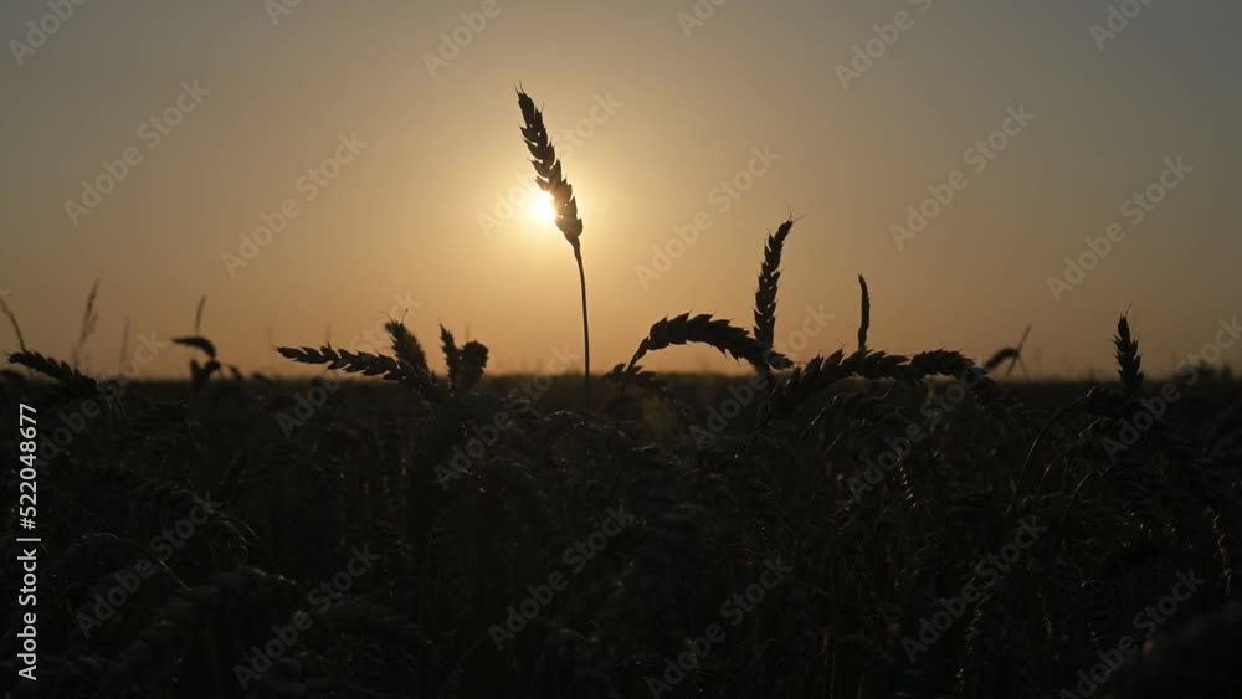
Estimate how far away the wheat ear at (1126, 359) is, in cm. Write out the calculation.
Edge pixels: (1122, 314), (1136, 395)
Physical size: about 28.1 cm
Size in the image = sqrt((1136 - 1122)^2 + (395 - 314)^2) = 82 px
Focal length: about 960 px
Distance = focal length * physical size / size in the image = 960 * 28.1 / 82 = 329.0 cm
